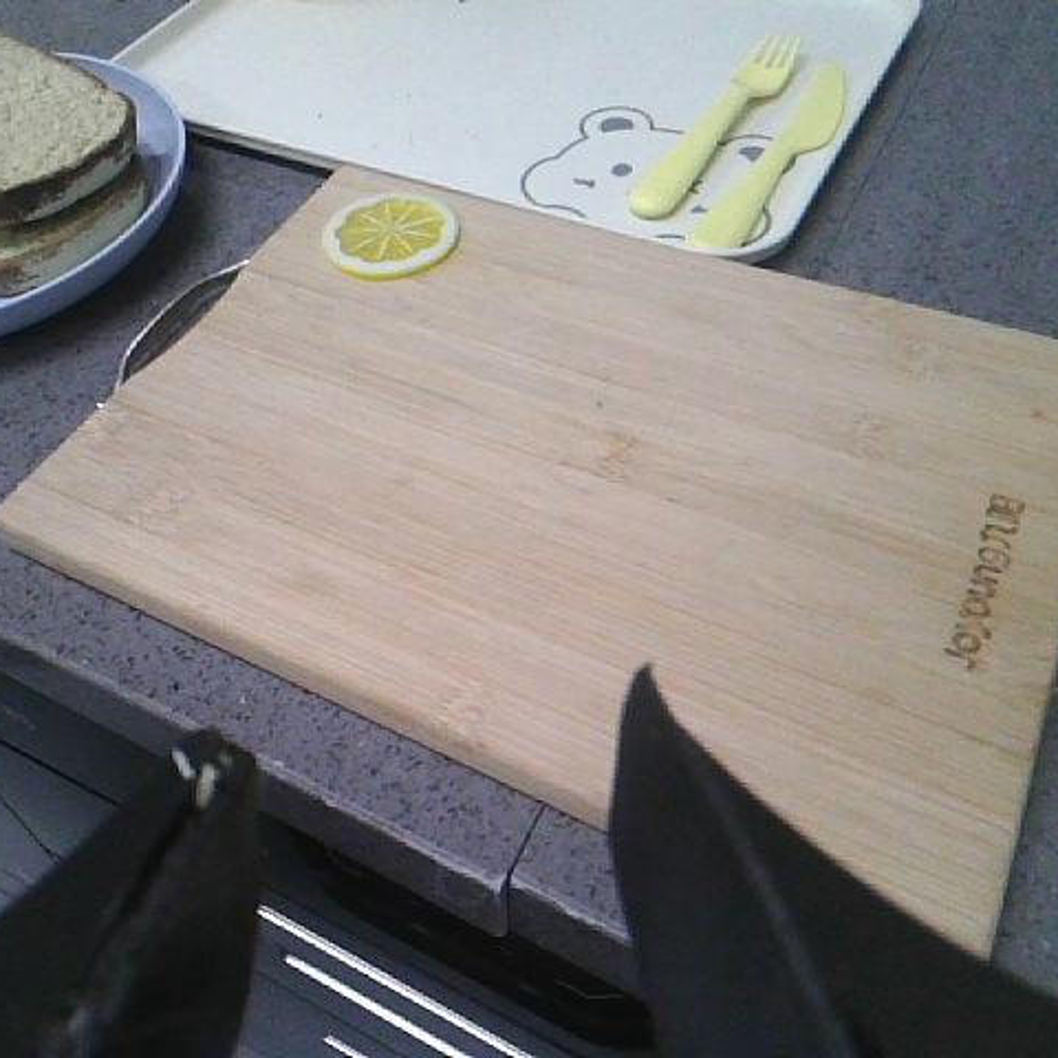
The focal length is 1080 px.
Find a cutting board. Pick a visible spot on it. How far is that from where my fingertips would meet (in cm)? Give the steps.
Where the fingertips would meet: at (433, 801), depth ~ 11.7 cm
Cutting board: at (468, 490), depth ~ 37.2 cm
Forward = object depth - fingertip depth = 37.2 - 11.7 = 25.5 cm
Right of the fingertips ~ 1.9 cm
Down from the fingertips ~ -3.6 cm
Total distance = sqrt(forward**2 + right**2 + down**2) = sqrt(25.5**2 + 1.9**2 + (-3.6)**2) = 25.8 cm
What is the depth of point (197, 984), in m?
0.083
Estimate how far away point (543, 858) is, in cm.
30.2
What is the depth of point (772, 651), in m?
0.321
